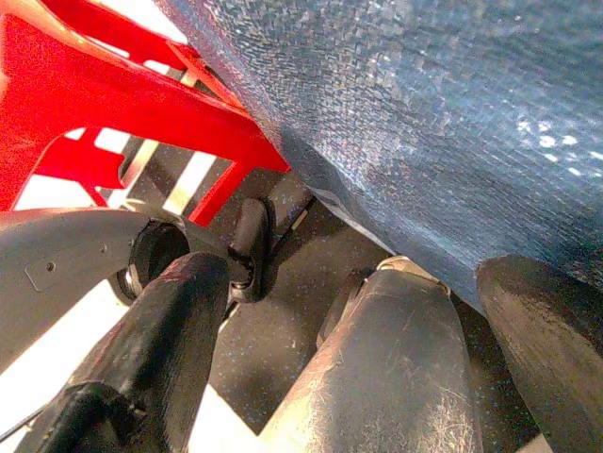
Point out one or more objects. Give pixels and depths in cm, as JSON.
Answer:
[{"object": "red plastic stool", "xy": [112, 85], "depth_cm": 34.5}]

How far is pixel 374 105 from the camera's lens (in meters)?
0.10

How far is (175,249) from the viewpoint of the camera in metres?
0.40

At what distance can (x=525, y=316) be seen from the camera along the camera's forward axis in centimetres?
7.7

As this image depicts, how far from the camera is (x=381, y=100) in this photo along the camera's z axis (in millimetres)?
90

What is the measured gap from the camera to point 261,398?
68.3 centimetres

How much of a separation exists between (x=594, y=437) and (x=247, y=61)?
0.14 m

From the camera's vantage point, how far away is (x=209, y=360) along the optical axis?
8.1cm

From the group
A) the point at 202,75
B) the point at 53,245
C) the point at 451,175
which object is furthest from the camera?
the point at 202,75

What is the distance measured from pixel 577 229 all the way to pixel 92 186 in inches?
32.36

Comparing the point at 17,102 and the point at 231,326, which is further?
the point at 231,326

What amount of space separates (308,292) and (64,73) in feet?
1.52

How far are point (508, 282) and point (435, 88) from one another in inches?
1.84

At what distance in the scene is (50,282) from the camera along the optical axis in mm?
255

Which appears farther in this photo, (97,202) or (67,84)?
(97,202)

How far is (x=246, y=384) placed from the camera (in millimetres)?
695

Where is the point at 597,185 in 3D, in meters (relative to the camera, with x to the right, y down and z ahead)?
(0.051, -0.006, 0.065)

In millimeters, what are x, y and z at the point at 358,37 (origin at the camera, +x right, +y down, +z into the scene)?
(12, -38, 77)
